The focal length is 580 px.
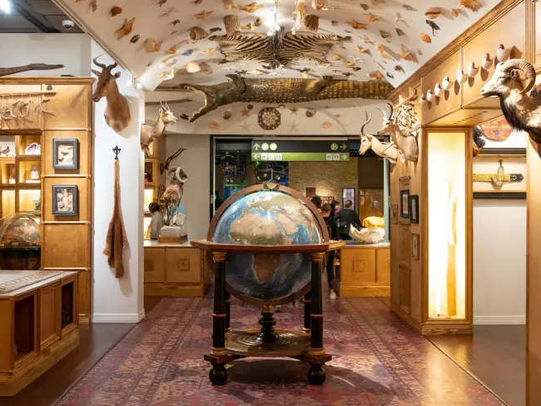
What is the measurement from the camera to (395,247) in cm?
985

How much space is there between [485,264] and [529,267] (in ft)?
11.9

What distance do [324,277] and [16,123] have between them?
24.9 feet

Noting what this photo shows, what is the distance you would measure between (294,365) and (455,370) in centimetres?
175

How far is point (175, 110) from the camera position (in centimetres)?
1391

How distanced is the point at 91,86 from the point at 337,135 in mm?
6814

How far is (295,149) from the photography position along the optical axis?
46.6 feet

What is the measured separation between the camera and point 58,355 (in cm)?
672

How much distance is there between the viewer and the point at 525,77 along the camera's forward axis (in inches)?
181

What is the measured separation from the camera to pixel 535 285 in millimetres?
4748

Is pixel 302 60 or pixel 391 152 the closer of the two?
pixel 391 152

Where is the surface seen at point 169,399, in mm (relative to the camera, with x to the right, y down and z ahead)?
(-927, 1811, 5307)

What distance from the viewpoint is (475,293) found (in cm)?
842

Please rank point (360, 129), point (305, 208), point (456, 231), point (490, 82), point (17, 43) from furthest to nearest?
point (360, 129) > point (17, 43) > point (456, 231) > point (305, 208) > point (490, 82)

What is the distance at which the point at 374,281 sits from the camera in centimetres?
1130

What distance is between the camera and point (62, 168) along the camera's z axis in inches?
347

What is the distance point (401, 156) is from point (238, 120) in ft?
18.5

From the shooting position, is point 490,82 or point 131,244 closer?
point 490,82

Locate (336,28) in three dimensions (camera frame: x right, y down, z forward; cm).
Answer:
(101, -269, 891)

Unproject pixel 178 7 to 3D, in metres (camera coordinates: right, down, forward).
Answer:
(-1.23, -2.62, 7.74)

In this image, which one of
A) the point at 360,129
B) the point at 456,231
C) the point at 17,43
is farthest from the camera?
the point at 360,129

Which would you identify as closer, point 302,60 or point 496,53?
point 496,53

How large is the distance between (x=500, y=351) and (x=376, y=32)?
474 cm
